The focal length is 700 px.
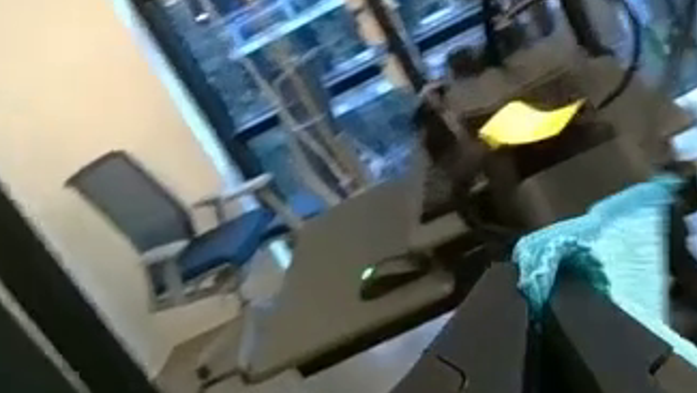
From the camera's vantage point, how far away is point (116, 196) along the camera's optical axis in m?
3.37

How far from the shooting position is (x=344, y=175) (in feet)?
10.00

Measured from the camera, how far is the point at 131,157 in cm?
354.7

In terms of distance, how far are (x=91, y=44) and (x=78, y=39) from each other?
2.25 inches

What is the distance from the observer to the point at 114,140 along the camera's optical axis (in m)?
3.61

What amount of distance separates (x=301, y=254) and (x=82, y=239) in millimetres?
2291

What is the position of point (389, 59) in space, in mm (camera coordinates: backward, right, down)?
(-2270, 140, -449)

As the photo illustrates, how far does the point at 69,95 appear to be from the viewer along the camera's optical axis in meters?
3.54

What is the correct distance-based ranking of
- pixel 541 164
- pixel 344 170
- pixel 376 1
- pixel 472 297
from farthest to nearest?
pixel 344 170, pixel 376 1, pixel 541 164, pixel 472 297

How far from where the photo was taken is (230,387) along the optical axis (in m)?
3.34

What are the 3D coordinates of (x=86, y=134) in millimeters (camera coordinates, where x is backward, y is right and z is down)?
(-3555, -1218, -301)

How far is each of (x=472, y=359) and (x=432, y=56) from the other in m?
3.69

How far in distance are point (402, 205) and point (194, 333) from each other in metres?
2.50

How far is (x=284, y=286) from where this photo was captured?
140.3 centimetres

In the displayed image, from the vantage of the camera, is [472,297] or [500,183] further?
[500,183]

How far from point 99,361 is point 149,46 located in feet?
10.84

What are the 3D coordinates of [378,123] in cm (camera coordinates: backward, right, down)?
(-369.6, 17.2, -38.7)

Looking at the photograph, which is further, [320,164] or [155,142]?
[155,142]

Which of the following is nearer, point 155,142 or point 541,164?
point 541,164

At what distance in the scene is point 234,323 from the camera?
360.2 cm

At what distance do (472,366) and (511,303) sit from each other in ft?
0.06

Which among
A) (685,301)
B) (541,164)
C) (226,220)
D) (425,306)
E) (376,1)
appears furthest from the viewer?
(226,220)

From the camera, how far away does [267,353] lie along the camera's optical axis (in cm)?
119.1
